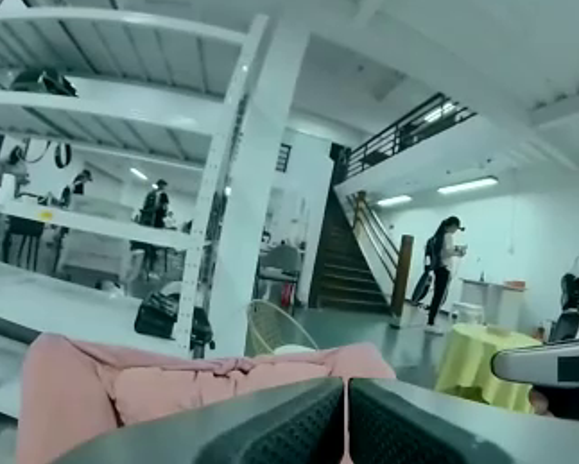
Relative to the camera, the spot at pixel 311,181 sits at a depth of 156.5 inches.
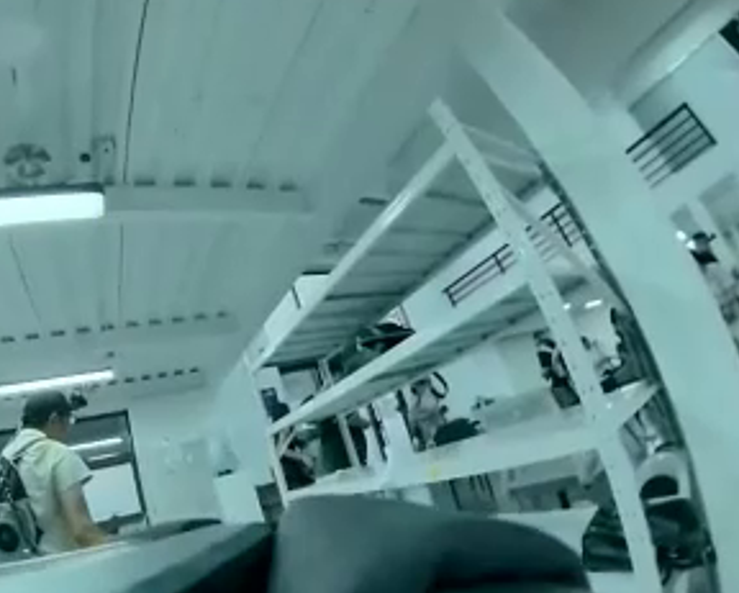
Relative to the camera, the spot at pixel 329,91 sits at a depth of 79.2 inches.
